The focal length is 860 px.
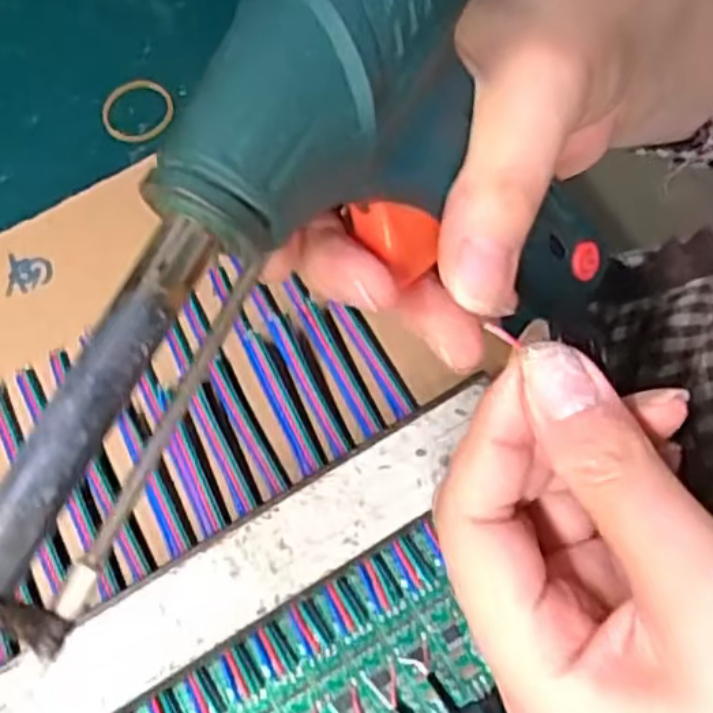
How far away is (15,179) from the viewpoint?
36.6 centimetres

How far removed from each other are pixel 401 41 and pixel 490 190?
1.69 inches

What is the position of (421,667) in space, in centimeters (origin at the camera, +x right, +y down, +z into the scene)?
(1.8, 8.9, 26.3)

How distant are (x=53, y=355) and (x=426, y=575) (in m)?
0.146

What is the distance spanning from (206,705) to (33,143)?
24.7 centimetres

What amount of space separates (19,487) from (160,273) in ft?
0.147

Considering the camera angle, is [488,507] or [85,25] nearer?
[488,507]

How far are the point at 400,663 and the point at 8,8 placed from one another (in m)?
0.347

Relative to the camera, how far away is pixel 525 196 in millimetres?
197

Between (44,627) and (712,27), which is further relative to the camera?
(712,27)

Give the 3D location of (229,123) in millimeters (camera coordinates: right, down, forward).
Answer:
(-24, -45, 159)

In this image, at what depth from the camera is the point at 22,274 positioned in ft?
1.010

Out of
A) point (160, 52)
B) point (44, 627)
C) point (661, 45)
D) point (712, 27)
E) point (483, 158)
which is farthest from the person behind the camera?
point (160, 52)

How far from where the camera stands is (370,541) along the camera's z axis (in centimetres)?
25.6

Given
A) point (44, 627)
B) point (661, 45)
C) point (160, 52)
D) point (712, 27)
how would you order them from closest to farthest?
point (44, 627) < point (661, 45) < point (712, 27) < point (160, 52)

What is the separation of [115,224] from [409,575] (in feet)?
0.535

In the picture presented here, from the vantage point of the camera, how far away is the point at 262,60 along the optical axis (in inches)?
6.40

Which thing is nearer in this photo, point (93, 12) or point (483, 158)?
point (483, 158)

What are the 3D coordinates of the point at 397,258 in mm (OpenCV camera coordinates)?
(10, -24, 207)

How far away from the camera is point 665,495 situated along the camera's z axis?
184 mm

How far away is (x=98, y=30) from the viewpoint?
395mm

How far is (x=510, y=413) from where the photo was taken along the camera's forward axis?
20.5 centimetres

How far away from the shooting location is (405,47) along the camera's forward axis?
0.556 ft
